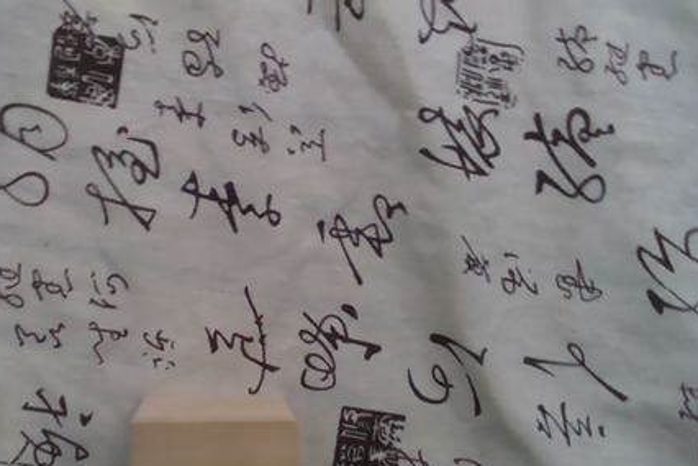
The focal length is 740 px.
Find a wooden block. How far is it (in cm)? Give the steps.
Position in the image: (213, 437)
Opposite edges: (131, 456), (297, 456)
Size in the image = 297 - 131 = 166 px
Actual size ≈ 5.9 cm
Distance from the camera = focal length * actual size / size in the image = 740 * 5.9 / 166 = 26.3 cm
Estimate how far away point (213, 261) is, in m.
0.321
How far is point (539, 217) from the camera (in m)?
0.327
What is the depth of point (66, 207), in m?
0.317
